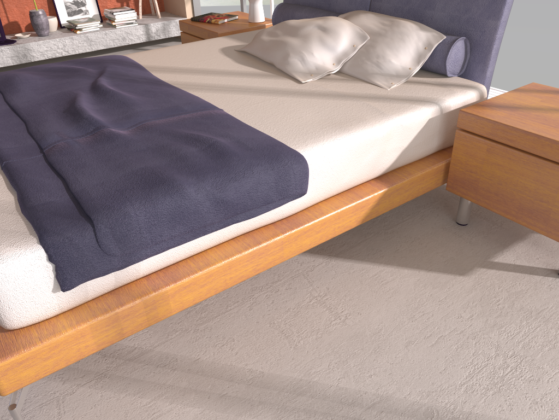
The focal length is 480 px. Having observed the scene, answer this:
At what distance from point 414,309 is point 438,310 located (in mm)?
91

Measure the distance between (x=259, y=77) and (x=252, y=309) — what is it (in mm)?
1234

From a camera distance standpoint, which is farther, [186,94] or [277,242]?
[186,94]

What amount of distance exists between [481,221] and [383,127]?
2.54 ft

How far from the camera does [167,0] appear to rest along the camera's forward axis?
5.74 metres

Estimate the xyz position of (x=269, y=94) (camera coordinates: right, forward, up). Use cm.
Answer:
(-4, 226, 54)

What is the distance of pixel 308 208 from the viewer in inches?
74.4

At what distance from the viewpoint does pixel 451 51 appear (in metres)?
2.31

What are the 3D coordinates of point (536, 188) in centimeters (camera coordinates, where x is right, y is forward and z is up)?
(99, 187, 8)

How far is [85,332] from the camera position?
1412 mm

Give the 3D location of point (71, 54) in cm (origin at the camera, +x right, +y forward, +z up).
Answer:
(-212, 493, 158)

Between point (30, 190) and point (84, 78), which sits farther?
point (84, 78)

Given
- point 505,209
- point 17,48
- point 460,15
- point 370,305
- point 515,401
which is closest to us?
point 515,401

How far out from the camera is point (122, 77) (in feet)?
8.04

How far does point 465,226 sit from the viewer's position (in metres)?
2.29

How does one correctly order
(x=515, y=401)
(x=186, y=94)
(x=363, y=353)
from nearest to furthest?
1. (x=515, y=401)
2. (x=363, y=353)
3. (x=186, y=94)

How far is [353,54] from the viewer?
2.47m

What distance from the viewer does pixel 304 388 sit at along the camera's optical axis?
155 centimetres

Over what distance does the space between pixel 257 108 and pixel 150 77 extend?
0.74 m

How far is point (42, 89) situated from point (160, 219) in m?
1.34

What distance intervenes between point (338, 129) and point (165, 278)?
0.86 metres

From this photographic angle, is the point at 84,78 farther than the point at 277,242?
Yes

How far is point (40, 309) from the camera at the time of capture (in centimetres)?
136
